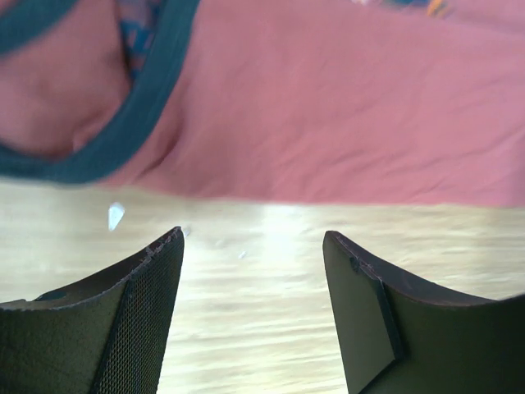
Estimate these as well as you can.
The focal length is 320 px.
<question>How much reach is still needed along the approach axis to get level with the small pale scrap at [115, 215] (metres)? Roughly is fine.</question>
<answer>Estimated 0.04 metres.</answer>
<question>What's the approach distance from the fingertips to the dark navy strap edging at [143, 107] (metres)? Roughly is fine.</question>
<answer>0.08 metres in the pointing direction.</answer>
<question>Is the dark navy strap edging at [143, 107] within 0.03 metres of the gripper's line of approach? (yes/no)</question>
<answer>No.</answer>
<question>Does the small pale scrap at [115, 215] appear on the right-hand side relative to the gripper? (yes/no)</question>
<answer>No.</answer>
